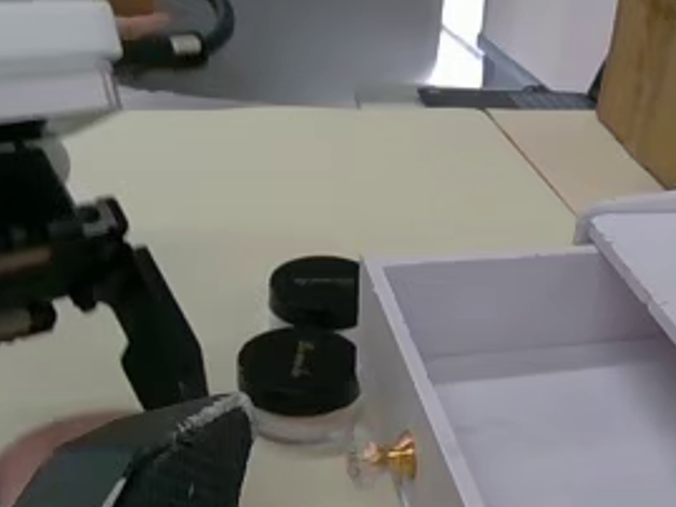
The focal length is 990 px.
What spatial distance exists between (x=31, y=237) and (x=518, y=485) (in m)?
0.156

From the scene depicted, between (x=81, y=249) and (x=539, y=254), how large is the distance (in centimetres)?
14.1

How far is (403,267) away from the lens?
0.310m

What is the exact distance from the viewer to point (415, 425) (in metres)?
0.259

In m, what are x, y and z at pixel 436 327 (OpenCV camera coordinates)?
(0.032, 0.024, 0.321)

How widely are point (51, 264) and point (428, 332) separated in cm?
11.5

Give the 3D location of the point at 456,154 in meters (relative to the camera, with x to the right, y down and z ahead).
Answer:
(0.084, -0.070, 0.706)

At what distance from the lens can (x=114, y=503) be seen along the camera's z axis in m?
0.072

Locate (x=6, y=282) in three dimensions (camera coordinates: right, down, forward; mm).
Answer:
(-92, 9, 296)

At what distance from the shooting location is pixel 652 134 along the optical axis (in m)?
0.665

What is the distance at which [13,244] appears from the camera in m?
0.293

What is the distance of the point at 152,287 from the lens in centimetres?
31.7

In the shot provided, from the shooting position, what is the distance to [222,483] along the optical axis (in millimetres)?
94

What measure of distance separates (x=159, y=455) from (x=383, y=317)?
0.209 m

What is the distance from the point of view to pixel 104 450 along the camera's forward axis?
3.13 inches

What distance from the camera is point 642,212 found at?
336 mm
